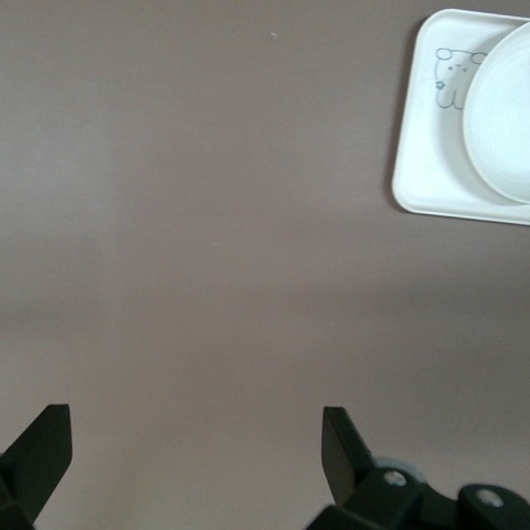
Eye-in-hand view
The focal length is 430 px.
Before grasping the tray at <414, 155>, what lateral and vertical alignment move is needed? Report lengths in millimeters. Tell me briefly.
The horizontal and vertical correction to target the tray at <414, 155> is 232mm right and 166mm up.
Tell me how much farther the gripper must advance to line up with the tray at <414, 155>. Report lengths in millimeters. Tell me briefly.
The axial distance from the jaws to the tray at <414, 155> is 348mm.
